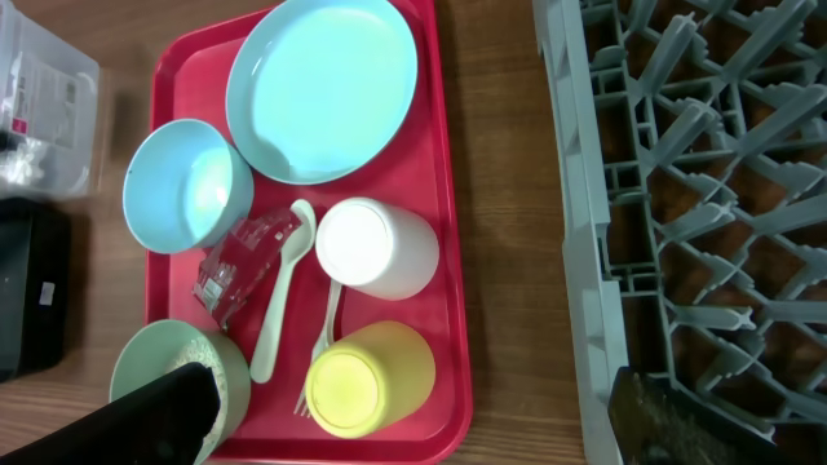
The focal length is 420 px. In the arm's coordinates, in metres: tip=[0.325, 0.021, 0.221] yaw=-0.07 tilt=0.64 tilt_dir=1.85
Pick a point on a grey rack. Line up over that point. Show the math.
Grey rack: at (569, 194)
Going straight down, the gripper lands at: (487, 327)
Error right in the image ≈ 0.060 m
Error up in the image ≈ 0.088 m
Image right, in the arm's axes = (cos(yaw), sin(yaw)) = (cos(-0.07), sin(-0.07)) = (0.998, -0.070)
Image up, in the arm's axes = (-sin(yaw), cos(yaw)) = (0.070, 0.998)
Move = error right × image right + error up × image up = 0.060 × (0.998, -0.070) + 0.088 × (0.070, 0.998) = (0.066, 0.084) m
New position = tip + move = (0.325, 0.021) + (0.066, 0.084) = (0.391, 0.105) m
Distance to move = √(0.066² + 0.084²) = 0.107 m
Already lined up (within 0.02 m)? 0.107 ≥ 0.02, so no
